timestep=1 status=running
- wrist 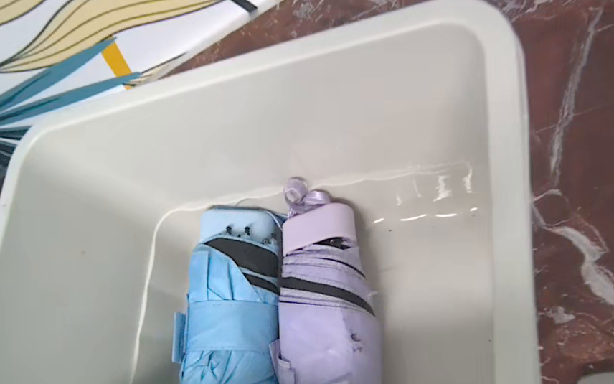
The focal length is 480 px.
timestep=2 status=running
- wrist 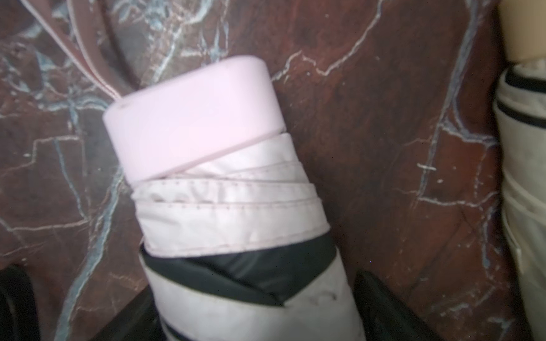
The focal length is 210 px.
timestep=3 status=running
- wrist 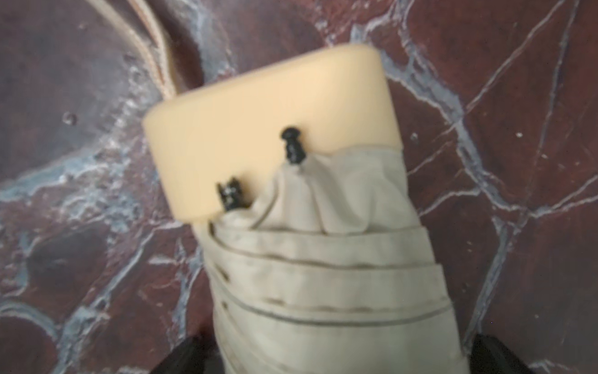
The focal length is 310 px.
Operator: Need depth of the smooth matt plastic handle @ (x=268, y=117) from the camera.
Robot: 69 millimeters or so.
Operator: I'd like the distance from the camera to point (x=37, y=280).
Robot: Approximately 99 millimeters.
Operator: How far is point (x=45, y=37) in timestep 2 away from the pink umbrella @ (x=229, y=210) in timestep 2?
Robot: My estimate is 91 millimeters.
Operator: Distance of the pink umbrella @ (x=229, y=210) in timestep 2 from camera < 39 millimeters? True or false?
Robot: False.
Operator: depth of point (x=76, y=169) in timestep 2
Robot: Roughly 84 millimeters.
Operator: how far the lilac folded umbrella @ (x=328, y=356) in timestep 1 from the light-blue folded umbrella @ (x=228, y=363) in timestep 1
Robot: approx 68 millimeters
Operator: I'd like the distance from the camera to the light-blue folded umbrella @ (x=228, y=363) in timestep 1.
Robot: The camera is 297 millimeters from the light-blue folded umbrella @ (x=228, y=363) in timestep 1.
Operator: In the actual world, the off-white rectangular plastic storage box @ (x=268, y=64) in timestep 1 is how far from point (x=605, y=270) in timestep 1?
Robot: I'd say 215 millimeters.
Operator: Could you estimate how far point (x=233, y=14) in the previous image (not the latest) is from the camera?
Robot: Estimated at 76 millimeters.
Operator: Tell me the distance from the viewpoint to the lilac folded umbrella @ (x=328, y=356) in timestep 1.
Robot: 272 millimeters, roughly.
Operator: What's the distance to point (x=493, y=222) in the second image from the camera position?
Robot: Depth: 111 millimeters.
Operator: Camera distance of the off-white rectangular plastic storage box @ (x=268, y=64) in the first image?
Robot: 242 millimeters from the camera.
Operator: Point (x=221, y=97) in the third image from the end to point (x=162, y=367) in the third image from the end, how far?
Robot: ~195 millimeters
